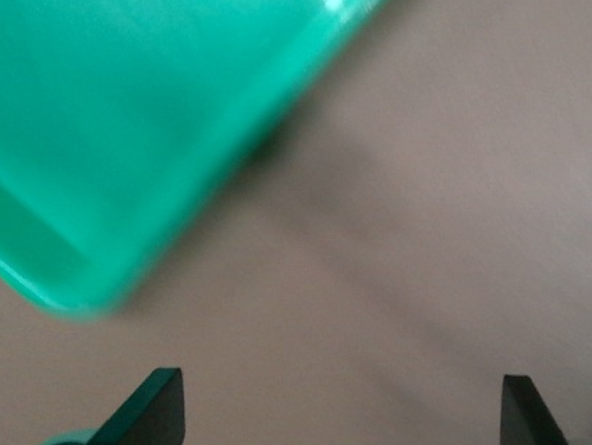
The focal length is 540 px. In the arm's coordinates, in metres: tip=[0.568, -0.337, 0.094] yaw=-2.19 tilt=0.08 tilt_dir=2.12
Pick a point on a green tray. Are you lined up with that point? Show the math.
Green tray: pixel (114, 56)
Going straight down, the gripper lands at: (363, 297)
Offset right in the image: about -0.109 m
Offset up in the image: about 0.114 m
Image right, in the arm's axes = (cos(yaw), sin(yaw)) = (cos(-2.19), sin(-2.19)) = (-0.580, -0.814)
Image up, in the arm's axes = (-sin(yaw), cos(yaw)) = (0.814, -0.580)
Move = offset right * image right + offset up * image up = -0.109 * (-0.580, -0.814) + 0.114 * (0.814, -0.580) = (0.156, 0.023) m
Target = tip + move = (0.568, -0.337) + (0.156, 0.023) = (0.724, -0.314) m
Distance to move = sqrt(0.156^2 + 0.023^2) = 0.158 m
Lined up (within 0.02 m)? 0.158 >= 0.02, so no
